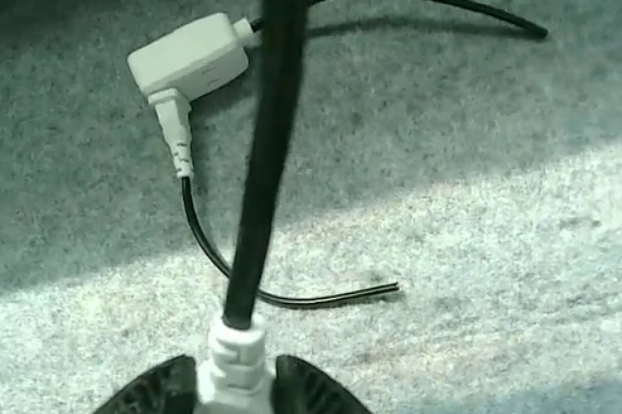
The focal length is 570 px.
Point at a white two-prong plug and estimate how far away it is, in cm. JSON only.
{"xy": [231, 408], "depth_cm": 11.3}
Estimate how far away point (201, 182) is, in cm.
26.7
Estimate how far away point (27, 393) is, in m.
0.275
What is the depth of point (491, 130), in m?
0.241
